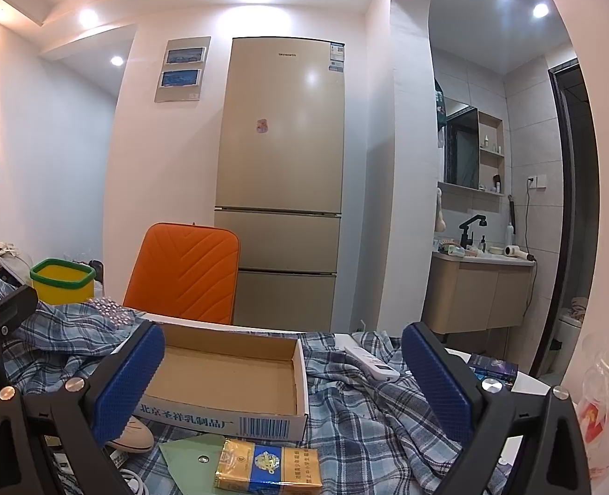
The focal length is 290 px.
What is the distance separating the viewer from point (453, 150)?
65.01 inches

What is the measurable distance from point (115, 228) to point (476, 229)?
2439 millimetres

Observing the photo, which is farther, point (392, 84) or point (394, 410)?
point (392, 84)

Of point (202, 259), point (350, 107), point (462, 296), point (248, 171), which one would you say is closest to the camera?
point (202, 259)

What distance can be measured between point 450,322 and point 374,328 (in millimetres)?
434

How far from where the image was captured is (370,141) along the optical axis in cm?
158.2

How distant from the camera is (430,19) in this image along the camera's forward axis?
1.316m

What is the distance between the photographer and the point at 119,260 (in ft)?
5.304

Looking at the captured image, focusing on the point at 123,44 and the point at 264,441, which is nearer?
the point at 264,441

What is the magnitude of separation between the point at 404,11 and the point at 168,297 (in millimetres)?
1788

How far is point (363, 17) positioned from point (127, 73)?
1.746 m

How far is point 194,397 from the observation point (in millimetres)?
299

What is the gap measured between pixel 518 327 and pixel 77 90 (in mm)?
4618

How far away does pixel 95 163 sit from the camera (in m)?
2.601

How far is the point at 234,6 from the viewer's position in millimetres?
1443

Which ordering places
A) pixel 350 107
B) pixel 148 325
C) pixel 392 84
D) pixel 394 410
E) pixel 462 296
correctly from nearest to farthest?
pixel 148 325 < pixel 394 410 < pixel 392 84 < pixel 462 296 < pixel 350 107

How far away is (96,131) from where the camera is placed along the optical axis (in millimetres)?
2497

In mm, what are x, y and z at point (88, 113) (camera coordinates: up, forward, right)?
(1538, 2295, -2449)

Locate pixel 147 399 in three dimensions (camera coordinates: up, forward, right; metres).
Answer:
(-0.158, 0.230, -0.158)

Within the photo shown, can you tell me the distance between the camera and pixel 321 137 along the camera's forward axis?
3.699 feet

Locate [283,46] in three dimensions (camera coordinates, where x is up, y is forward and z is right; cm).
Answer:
(90.8, 105.7, -7.7)

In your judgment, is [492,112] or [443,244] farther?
[492,112]

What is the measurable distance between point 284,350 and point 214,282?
1.148 feet
